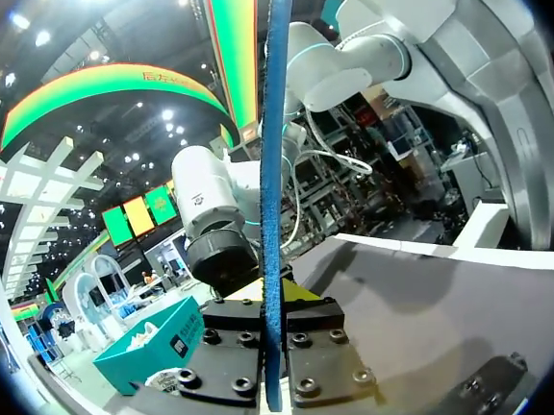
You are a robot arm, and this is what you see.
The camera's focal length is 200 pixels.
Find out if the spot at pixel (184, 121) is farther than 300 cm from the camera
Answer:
yes
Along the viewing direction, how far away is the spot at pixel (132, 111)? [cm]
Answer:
358
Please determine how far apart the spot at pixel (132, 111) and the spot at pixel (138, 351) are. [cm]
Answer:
528
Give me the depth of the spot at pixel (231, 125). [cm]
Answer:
587
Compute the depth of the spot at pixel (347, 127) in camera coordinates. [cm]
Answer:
238
